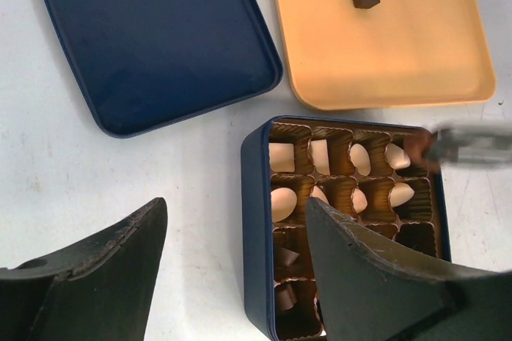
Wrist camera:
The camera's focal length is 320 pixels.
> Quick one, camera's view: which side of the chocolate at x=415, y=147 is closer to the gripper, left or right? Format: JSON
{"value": "left"}
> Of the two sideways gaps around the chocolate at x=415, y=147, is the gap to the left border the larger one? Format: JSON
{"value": "yes"}
